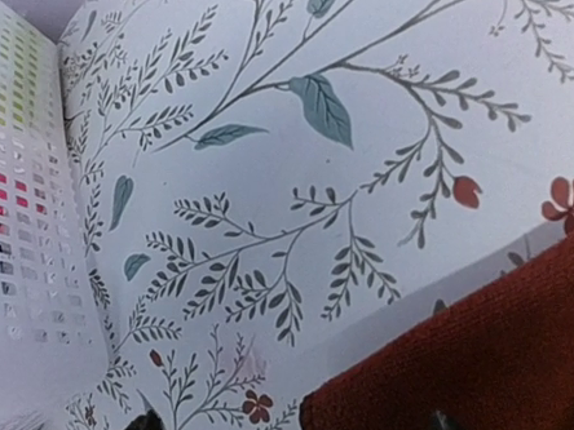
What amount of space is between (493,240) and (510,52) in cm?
5.8

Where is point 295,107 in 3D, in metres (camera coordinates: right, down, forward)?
(0.003, -0.040, 0.163)

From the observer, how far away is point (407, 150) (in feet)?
0.439

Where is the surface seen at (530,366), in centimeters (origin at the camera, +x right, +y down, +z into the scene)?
(6.2, 3.9, 9.6)

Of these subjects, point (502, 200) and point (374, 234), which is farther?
point (374, 234)

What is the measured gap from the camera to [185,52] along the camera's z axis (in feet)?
0.690

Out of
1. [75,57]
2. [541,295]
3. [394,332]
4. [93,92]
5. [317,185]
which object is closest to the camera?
[541,295]

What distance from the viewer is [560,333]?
3.66 inches

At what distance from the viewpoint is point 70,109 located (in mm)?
288

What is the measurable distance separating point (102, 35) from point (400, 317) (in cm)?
27.3

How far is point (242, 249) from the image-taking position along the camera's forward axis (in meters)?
0.170

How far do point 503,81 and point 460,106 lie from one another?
1.5 centimetres

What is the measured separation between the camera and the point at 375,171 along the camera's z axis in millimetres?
140

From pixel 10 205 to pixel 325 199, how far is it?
15.9cm

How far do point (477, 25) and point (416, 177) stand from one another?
0.054 metres

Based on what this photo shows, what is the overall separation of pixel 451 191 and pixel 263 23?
0.112 meters

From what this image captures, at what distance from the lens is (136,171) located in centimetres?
22.1

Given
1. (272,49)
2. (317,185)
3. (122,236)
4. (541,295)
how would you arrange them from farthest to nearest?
(122,236) → (272,49) → (317,185) → (541,295)

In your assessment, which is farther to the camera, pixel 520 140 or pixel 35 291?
pixel 35 291

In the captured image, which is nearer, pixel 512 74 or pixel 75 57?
pixel 512 74

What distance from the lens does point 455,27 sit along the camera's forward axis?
127mm

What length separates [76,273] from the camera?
0.217m

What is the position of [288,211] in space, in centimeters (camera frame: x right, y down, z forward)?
(0.1, -0.1, 15.8)
